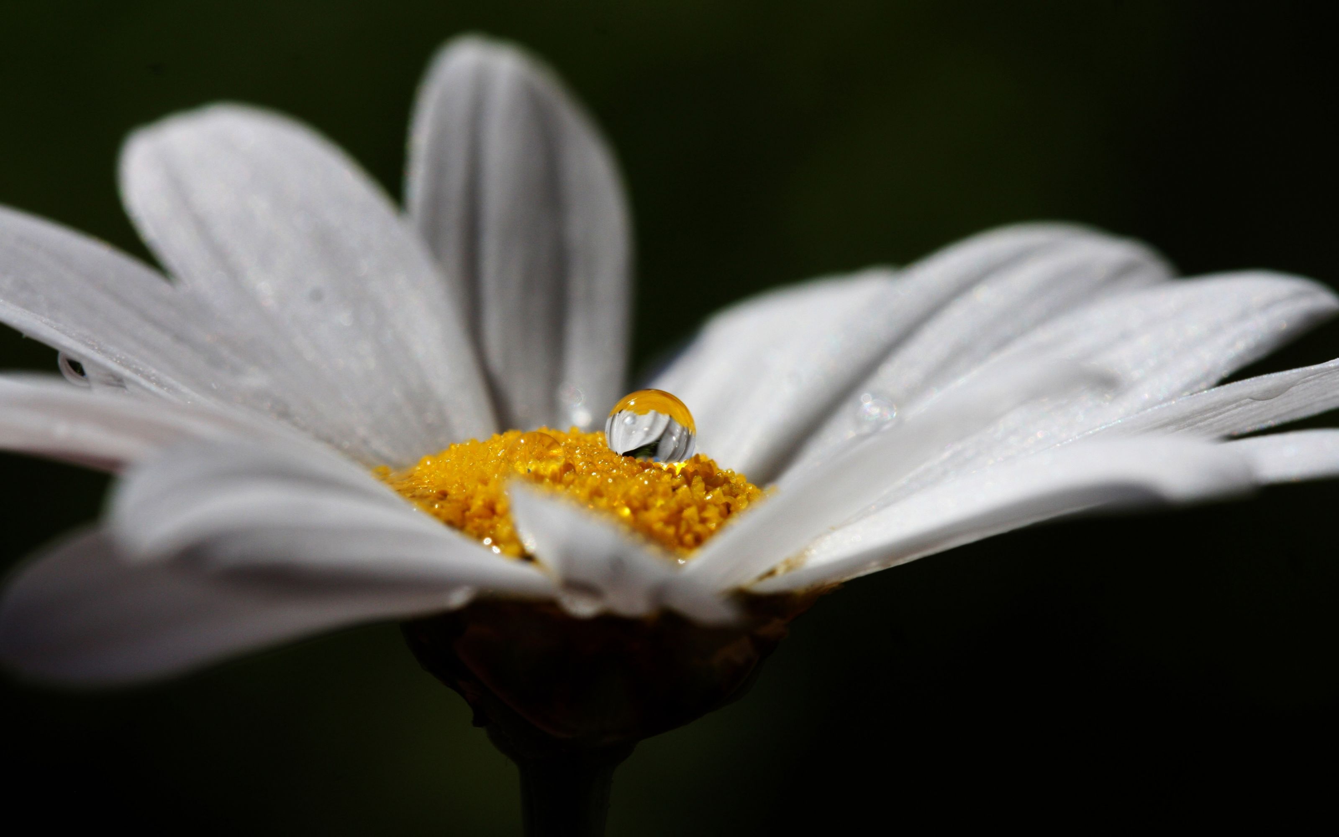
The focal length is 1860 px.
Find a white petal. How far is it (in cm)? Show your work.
Location: (1021, 502)
Endpoints: (755, 587), (1229, 450)
Span in pixels = sqrt((1229 - 755)**2 + (587 - 450)**2) = 493 px
Actual span ~ 1.3 cm
Depth = focal length * actual span / span in pixels = 1860 * 1.3 / 493 = 4.9 cm
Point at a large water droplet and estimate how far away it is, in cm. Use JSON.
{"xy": [651, 427], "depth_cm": 6.3}
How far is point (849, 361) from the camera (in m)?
0.076
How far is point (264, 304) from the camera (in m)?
0.071
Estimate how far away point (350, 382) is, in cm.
7.1
